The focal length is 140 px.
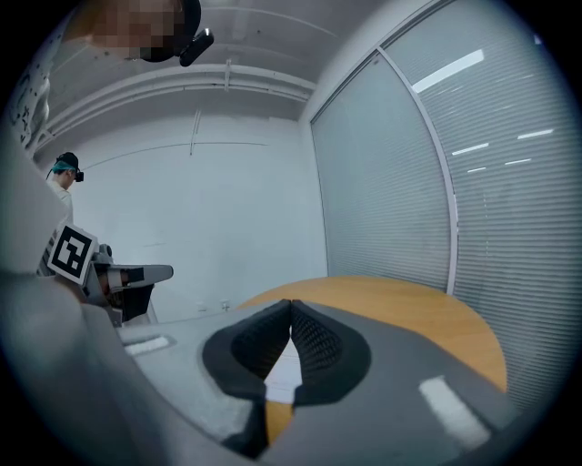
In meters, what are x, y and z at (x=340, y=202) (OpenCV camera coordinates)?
(0.439, -0.275, 1.192)

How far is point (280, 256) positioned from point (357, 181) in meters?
1.08

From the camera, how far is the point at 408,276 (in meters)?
0.66

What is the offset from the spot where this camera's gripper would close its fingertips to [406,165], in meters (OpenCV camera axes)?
(0.681, -0.453, 0.516)

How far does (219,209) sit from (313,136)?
1381mm

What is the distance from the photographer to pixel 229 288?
1316mm

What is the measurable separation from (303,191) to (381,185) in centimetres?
99.2

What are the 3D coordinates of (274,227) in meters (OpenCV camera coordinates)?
(-0.203, -0.061, 1.510)

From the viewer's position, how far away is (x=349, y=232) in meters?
1.12

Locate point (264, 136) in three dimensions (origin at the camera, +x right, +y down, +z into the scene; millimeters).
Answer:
(-362, -1239, 1523)

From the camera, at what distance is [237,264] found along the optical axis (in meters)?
1.36

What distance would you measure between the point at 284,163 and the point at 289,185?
295mm

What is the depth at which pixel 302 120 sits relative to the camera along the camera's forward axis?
1.58 m

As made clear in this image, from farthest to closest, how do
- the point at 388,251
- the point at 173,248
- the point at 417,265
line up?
1. the point at 173,248
2. the point at 388,251
3. the point at 417,265

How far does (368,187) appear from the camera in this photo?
900 millimetres

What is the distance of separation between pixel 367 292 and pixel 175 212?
5.755 feet

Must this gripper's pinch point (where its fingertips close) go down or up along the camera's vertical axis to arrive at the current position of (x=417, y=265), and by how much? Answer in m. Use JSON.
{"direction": "down", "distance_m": 0.135}

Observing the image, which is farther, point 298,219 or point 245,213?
point 298,219

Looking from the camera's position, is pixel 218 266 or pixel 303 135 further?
pixel 303 135

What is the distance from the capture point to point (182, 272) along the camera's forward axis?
1.15 metres

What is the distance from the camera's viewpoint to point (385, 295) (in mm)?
548

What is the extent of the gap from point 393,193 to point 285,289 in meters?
0.90

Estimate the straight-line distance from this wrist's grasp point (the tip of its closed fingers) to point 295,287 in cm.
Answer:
75.3

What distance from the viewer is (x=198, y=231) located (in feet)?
4.04

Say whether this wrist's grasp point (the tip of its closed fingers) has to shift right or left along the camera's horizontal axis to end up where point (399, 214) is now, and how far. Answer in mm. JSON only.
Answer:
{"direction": "right", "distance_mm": 666}

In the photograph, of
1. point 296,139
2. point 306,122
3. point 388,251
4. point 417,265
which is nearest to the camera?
point 417,265

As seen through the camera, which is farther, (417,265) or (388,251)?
(388,251)
